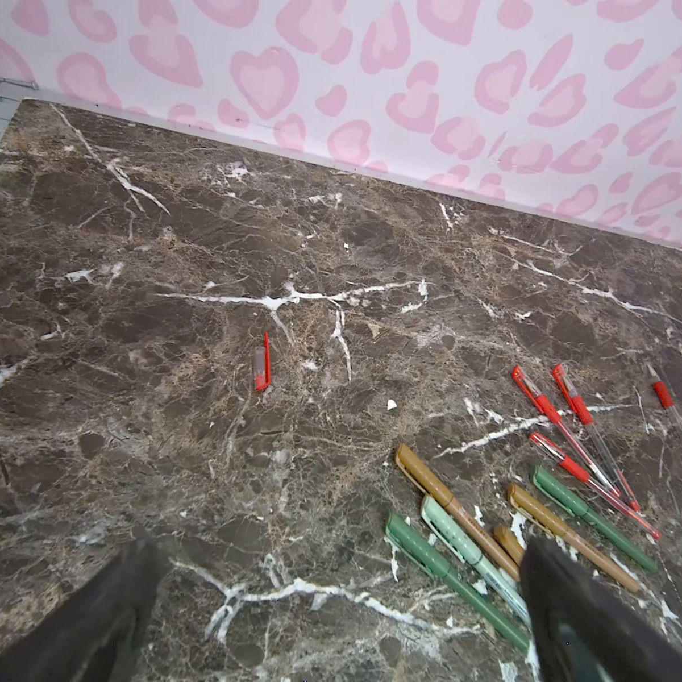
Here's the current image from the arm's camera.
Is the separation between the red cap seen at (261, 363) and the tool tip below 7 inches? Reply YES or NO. NO
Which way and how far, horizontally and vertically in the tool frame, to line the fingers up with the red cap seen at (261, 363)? left: 2.7 inches, down: 3.0 inches
